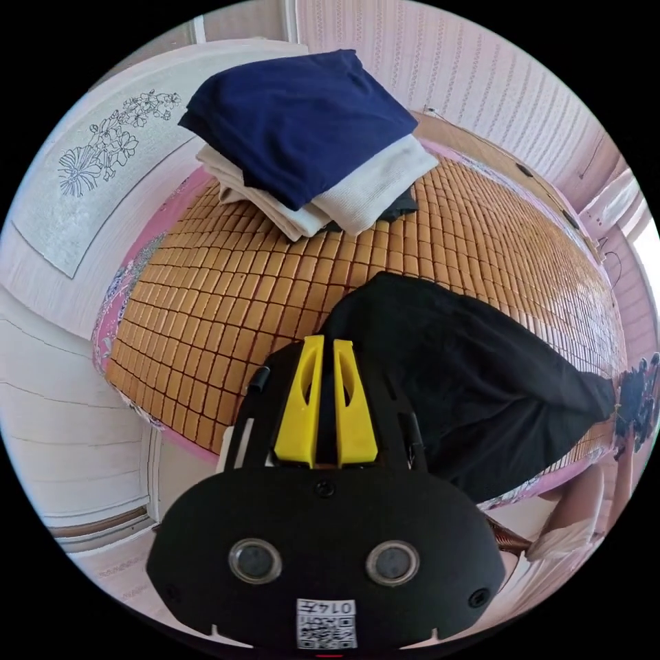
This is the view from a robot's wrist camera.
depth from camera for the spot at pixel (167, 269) 346 millimeters
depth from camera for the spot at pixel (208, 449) 248 millimeters
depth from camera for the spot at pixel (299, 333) 301 millimeters
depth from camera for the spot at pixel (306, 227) 277 millimeters
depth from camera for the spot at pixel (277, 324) 307 millimeters
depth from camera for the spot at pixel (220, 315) 311 millimeters
